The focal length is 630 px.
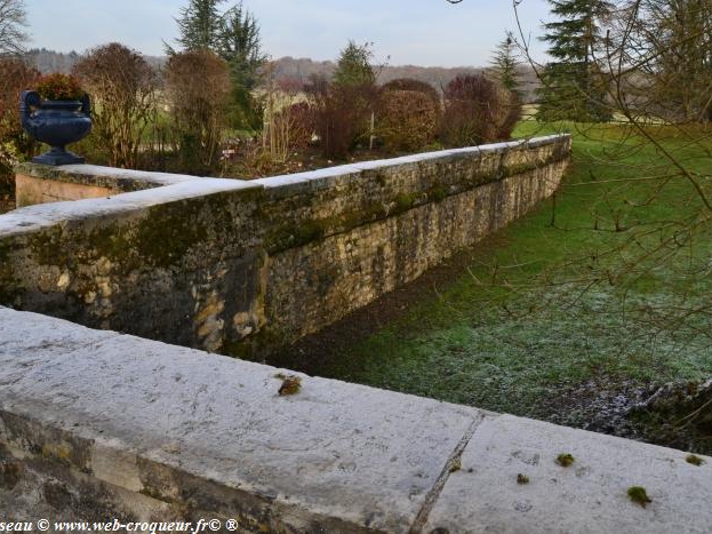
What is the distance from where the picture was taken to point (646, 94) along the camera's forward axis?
10.5 feet

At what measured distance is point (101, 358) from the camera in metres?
2.15

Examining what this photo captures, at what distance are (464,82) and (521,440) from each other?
16761mm

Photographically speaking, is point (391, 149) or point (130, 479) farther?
point (391, 149)

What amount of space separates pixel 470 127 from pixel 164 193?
36.2 feet

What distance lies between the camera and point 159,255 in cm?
408

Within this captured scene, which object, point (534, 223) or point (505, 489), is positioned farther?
point (534, 223)

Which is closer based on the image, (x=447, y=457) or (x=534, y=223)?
(x=447, y=457)

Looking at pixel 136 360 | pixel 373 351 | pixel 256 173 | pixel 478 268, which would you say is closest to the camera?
pixel 136 360

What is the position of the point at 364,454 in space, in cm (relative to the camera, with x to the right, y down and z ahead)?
(2, 48, 162)

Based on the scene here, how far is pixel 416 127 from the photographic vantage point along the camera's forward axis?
15.0 meters

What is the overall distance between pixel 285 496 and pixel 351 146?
13387 millimetres

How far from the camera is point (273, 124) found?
12120 millimetres

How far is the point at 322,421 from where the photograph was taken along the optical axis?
178 centimetres

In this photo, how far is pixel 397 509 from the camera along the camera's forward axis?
55.5 inches

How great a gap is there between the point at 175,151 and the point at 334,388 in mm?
10239

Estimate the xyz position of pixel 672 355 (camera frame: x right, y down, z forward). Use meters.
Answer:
(2.61, 0.73, 5.24)

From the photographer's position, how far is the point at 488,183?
10119mm

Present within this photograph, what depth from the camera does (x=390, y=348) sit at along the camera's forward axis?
19.2 ft

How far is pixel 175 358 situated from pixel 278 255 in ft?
10.4

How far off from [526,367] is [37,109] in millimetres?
5653

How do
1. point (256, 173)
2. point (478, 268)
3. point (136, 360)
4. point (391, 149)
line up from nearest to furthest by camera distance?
point (136, 360), point (478, 268), point (256, 173), point (391, 149)

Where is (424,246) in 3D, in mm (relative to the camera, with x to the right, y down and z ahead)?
(874, -263, 8078)
